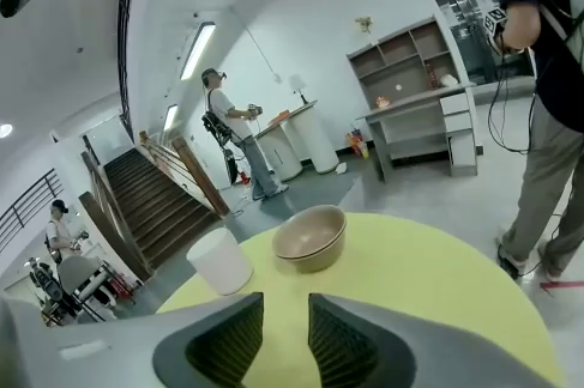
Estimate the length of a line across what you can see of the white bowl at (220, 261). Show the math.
Physical size ≈ 7.8 cm
Edges: (203, 277), (240, 247)
Size in pixels = sqrt((240 - 203)^2 + (277 - 247)^2) = 48 px
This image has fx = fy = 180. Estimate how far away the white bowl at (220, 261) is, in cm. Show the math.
Distance = focal length * physical size / size in pixels = 180 * 7.8 / 48 = 29.2 cm
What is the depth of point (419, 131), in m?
1.420
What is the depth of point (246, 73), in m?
2.266
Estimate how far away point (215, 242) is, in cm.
27.7
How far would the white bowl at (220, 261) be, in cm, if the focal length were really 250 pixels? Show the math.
Distance = focal length * physical size / size in pixels = 250 * 7.8 / 48 = 40.6 cm
